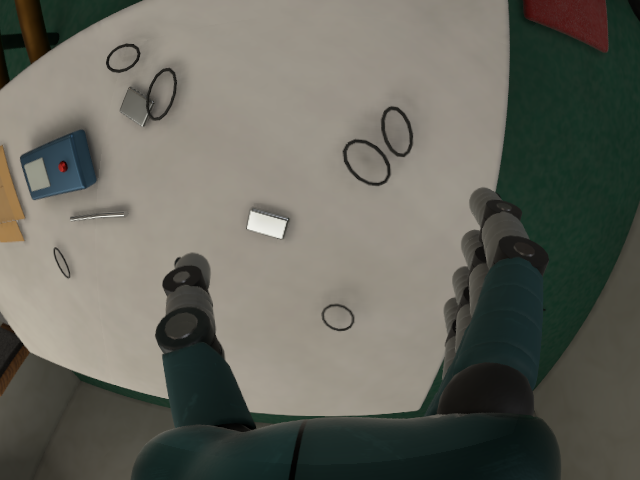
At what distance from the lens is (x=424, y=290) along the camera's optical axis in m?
0.429

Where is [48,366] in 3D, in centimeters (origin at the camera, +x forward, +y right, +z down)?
(193.4, -303.8, 141.5)

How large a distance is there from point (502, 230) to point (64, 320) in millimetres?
928

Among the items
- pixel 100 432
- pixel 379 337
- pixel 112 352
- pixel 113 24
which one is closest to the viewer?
pixel 113 24

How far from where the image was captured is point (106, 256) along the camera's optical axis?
1.379 ft

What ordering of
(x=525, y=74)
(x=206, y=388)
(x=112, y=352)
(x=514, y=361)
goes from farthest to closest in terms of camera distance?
(x=525, y=74) → (x=112, y=352) → (x=206, y=388) → (x=514, y=361)

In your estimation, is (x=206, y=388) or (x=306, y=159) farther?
(x=306, y=159)

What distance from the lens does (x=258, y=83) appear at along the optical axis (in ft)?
0.937

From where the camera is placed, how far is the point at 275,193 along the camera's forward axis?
35.5 cm

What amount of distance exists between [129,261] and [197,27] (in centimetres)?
38.5

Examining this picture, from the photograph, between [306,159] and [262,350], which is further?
[262,350]

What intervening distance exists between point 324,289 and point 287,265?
70 mm

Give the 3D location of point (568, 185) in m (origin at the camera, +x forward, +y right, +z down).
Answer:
(1.020, 1.229, -0.270)

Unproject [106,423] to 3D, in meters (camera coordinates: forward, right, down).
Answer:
(1.994, -2.276, 1.956)

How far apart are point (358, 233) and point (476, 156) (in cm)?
18.9

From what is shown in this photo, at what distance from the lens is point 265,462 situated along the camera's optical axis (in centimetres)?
2.7

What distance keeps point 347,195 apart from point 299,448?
33.6 centimetres

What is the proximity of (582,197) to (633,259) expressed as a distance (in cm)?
79.8

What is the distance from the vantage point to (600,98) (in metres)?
0.772

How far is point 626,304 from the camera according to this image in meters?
1.107

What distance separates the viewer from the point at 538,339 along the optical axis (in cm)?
4.5

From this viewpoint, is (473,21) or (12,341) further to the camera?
(12,341)

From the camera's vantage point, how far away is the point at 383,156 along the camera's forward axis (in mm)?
303
